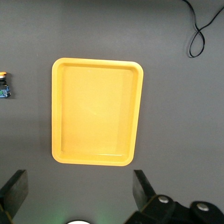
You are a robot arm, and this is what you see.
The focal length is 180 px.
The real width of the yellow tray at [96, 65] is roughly 26.4 cm.
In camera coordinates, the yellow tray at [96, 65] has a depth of 53.4 cm.
